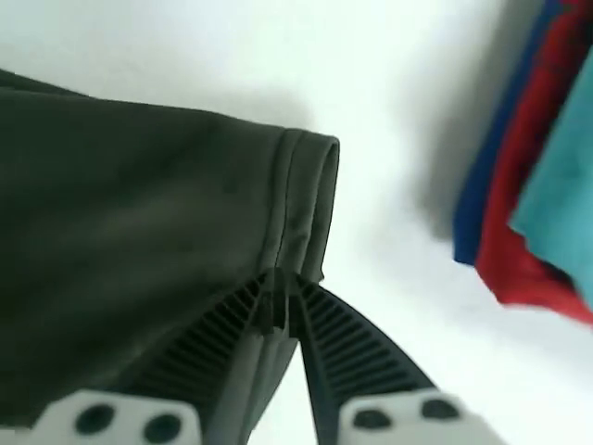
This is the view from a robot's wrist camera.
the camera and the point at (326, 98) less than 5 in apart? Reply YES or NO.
NO
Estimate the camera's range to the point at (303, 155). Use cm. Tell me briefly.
The z-distance from the camera to the point at (303, 155) is 15.6 cm.
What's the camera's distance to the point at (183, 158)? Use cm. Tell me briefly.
The z-distance from the camera to the point at (183, 158) is 16.5 cm.
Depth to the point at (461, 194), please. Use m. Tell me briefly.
The point at (461, 194) lies at roughly 0.177 m from the camera.
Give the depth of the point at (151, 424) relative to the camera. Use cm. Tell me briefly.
From the lens, the point at (151, 424) is about 7.1 cm away.
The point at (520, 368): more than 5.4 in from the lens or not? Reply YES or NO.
YES
